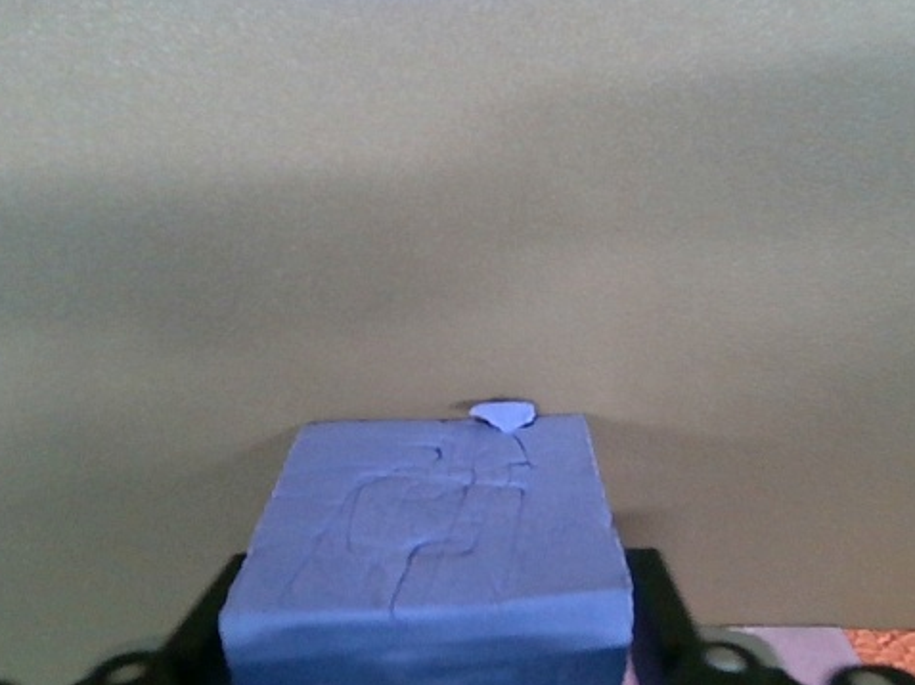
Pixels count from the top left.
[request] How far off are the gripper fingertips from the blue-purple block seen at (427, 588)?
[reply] 0.052 m.
